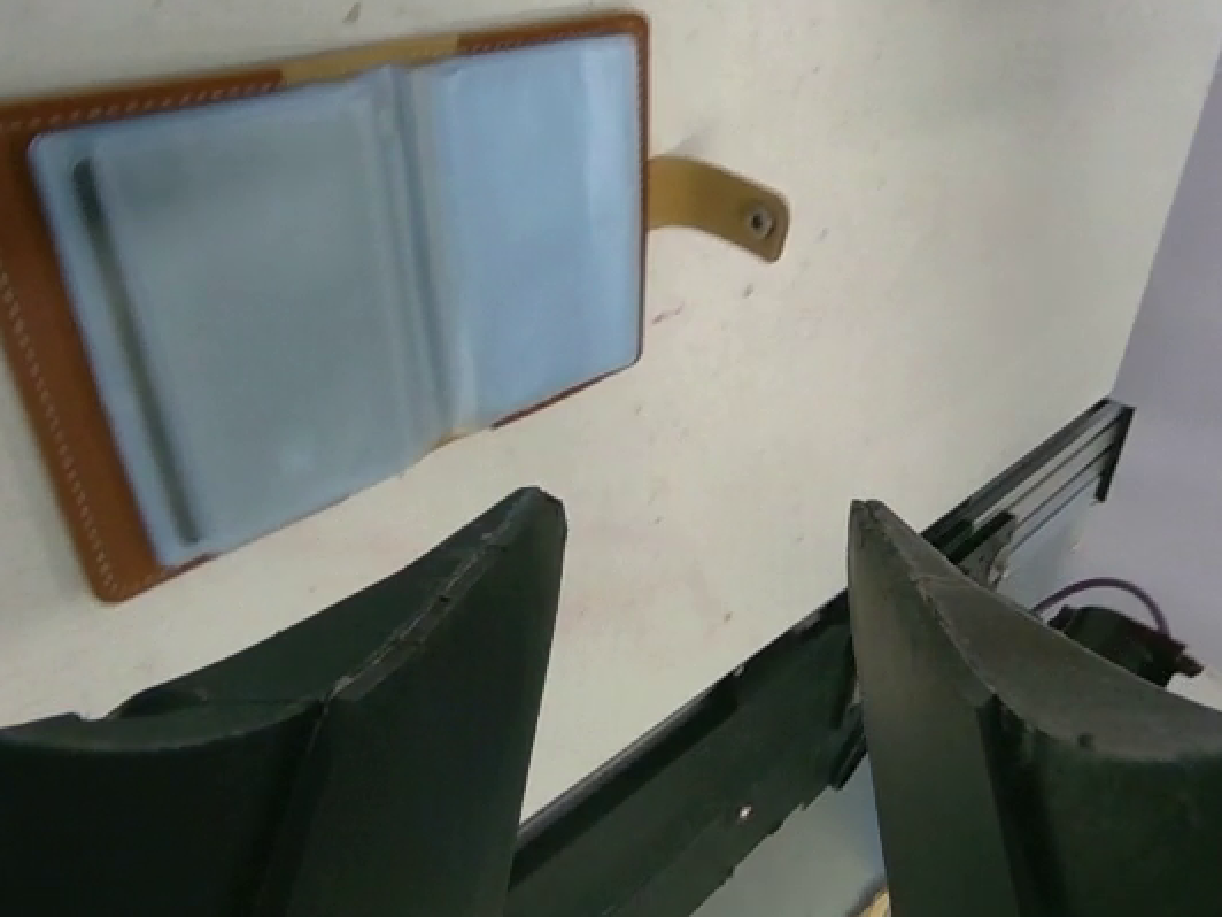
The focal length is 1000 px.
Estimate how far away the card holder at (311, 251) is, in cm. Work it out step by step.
Physical size ≈ 14.9 cm
Opposite edges: (12, 365), (643, 136)
Apparent size = √((643 - 12)² + (365 - 136)²) = 671 px
Distance from the camera = focal length · physical size / apparent size = 1000 · 14.9 / 671 = 22.2 cm
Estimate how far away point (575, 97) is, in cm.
24.3
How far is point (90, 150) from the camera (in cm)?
16.9
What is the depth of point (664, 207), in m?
0.293
